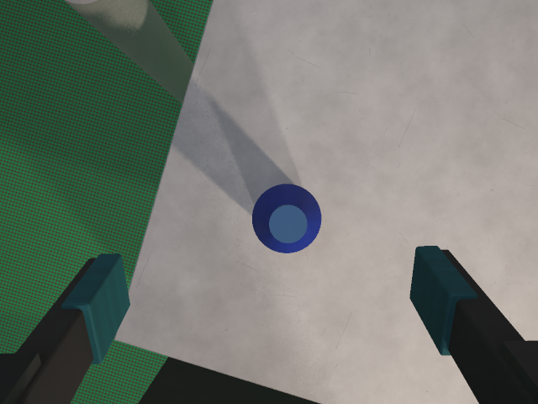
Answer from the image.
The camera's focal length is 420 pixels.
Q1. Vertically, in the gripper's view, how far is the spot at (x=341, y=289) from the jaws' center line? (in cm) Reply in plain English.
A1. To bring the jaws onto the spot at (x=341, y=289) vertically in the wrist view, the gripper should travel 22.1 cm down.

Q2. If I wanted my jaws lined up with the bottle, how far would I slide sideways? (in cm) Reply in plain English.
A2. Laterally, the bottle lies away from the gripper tips by 1.6 cm to the right.

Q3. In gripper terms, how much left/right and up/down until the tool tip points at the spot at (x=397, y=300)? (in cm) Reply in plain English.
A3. Aiming the tool tip at the spot at (x=397, y=300) without moving forward requires 16.5 cm to the right and 23.5 cm down.

